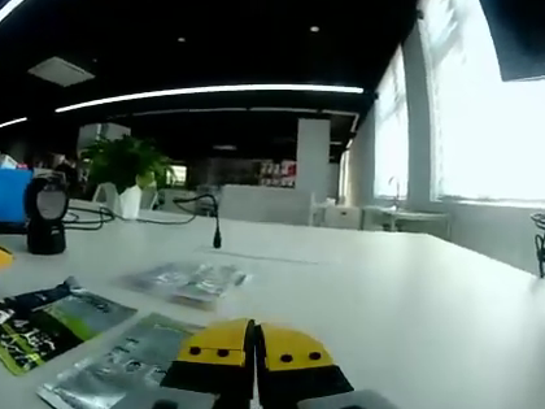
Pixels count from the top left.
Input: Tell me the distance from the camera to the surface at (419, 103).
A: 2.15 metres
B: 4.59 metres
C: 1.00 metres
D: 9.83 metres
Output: A
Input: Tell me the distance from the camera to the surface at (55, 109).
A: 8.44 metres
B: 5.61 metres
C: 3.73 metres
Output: C
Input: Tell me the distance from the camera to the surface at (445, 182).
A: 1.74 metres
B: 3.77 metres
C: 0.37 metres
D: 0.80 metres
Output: A
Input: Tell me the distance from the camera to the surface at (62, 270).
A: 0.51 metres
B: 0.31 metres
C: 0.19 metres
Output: B
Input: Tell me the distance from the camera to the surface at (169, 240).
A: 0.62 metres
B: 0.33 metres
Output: A
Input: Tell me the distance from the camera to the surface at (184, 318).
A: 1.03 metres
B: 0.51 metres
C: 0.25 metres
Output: C
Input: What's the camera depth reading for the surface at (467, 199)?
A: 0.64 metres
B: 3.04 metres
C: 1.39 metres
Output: C
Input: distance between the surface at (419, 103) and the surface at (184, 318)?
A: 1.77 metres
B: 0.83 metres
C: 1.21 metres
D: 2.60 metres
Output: D
